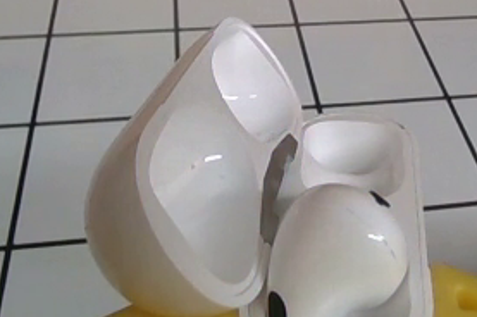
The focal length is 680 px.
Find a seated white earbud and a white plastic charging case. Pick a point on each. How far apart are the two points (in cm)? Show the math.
Seated white earbud: pixel (340, 245), depth ≈ 7.2 cm
White plastic charging case: pixel (174, 231), depth ≈ 6.7 cm
Offset in the image plane ≈ 1.7 cm
Depth offset = 7.2 - 6.7 = 0.5 cm
Straight-line distance = √(offset in the image plane² + depth offset²) = √(1.7² + 0.5²) = 1.8 cm
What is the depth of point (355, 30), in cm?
57.7
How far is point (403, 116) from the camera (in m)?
0.499
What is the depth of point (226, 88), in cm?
10.0
